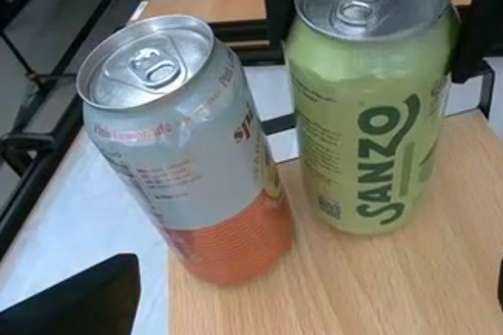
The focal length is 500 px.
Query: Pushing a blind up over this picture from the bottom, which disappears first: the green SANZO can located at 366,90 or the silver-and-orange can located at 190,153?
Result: the silver-and-orange can
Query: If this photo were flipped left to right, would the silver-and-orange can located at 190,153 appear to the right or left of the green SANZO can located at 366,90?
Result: right
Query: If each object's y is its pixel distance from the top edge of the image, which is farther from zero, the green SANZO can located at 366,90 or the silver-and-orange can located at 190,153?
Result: the silver-and-orange can
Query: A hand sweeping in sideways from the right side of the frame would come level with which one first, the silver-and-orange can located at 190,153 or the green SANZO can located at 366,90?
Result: the green SANZO can
